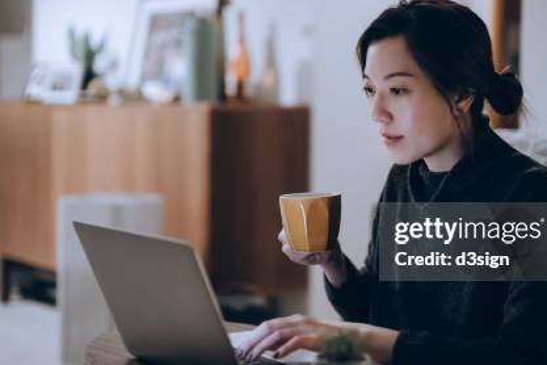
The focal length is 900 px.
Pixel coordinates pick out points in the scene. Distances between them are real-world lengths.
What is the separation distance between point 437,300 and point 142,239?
0.41m

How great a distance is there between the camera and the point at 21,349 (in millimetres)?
3177

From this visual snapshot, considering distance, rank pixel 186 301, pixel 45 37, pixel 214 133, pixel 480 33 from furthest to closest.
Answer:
1. pixel 45 37
2. pixel 214 133
3. pixel 480 33
4. pixel 186 301

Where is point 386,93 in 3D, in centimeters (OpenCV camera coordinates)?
(14, -11, 113)

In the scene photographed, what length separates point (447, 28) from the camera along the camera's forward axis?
3.69ft

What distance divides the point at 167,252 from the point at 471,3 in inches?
87.7

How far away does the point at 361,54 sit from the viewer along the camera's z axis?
122 centimetres

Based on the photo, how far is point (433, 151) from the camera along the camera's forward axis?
1170mm

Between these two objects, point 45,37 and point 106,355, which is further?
point 45,37

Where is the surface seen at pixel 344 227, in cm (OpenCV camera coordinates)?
(23, 15, 295)

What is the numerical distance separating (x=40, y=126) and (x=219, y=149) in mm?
1103

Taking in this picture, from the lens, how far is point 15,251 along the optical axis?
13.1 ft

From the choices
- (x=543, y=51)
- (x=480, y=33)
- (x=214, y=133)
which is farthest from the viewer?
(x=214, y=133)

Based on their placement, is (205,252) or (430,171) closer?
(430,171)

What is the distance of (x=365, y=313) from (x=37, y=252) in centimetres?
283

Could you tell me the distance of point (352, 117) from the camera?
9.75 ft

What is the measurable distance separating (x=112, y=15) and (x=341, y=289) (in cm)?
323

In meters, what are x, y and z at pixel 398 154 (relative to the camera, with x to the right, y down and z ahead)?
(0.16, -0.04, 1.14)

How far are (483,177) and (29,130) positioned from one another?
305cm

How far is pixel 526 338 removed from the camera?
96cm

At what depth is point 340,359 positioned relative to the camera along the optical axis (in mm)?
849

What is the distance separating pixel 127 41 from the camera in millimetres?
4133

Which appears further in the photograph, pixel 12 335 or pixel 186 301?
pixel 12 335
